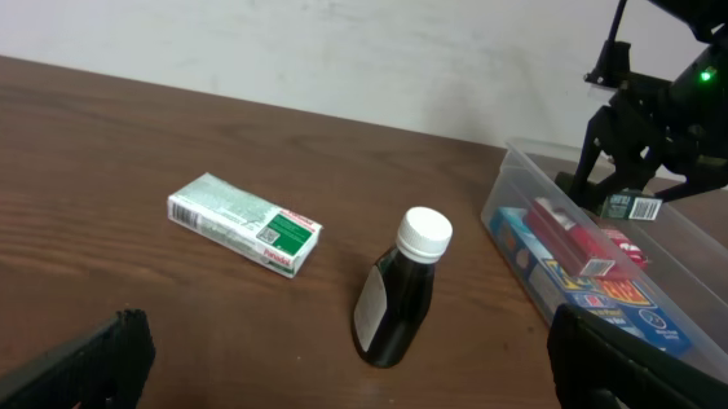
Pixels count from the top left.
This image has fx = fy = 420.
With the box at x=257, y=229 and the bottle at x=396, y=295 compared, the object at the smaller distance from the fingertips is the bottle.
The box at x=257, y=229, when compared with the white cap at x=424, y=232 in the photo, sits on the left.
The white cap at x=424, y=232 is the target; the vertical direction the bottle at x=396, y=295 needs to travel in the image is up.
